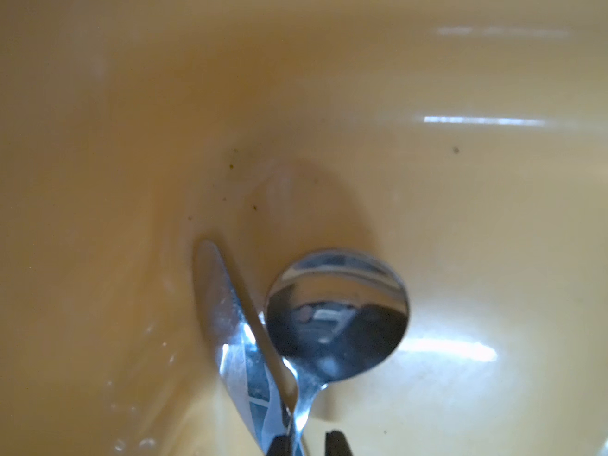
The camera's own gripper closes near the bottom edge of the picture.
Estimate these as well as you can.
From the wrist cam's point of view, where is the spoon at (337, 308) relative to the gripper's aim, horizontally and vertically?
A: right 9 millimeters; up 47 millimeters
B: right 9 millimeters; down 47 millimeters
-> A
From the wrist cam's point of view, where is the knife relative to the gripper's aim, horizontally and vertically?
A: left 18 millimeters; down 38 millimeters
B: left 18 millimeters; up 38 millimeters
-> B
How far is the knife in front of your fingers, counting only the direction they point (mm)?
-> 8 millimeters.
